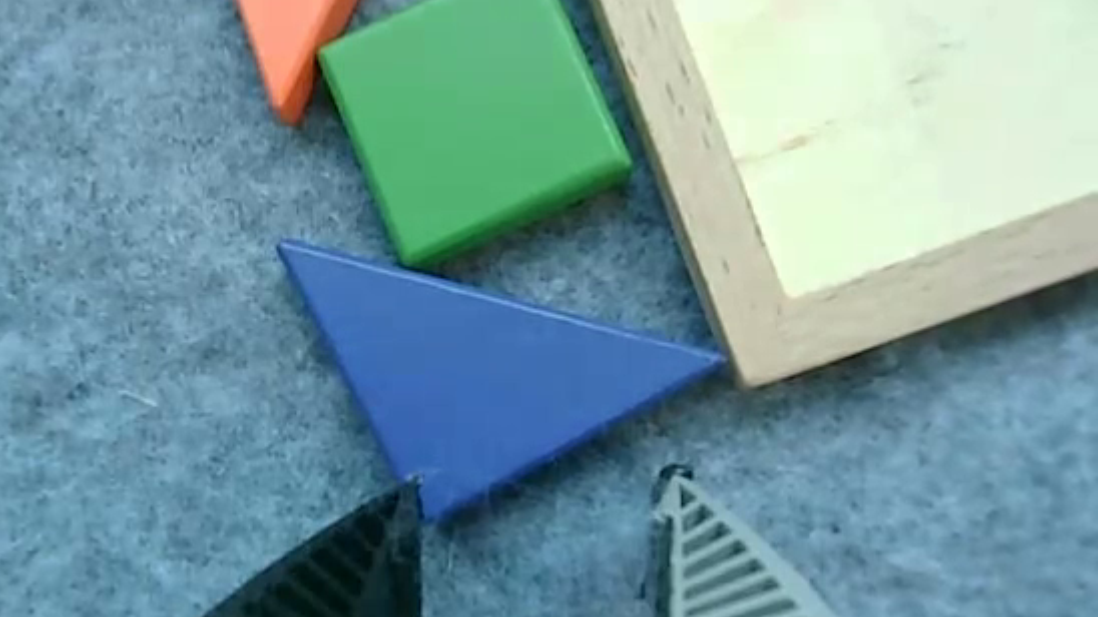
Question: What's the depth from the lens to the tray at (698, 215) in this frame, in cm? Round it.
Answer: ~12 cm.

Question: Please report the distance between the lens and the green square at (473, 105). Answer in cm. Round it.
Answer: ~13 cm.

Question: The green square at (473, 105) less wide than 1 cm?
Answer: No.

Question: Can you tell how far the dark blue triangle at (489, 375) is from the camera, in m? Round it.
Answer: ~0.12 m.

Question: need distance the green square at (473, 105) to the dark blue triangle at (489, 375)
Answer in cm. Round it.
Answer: ~4 cm.

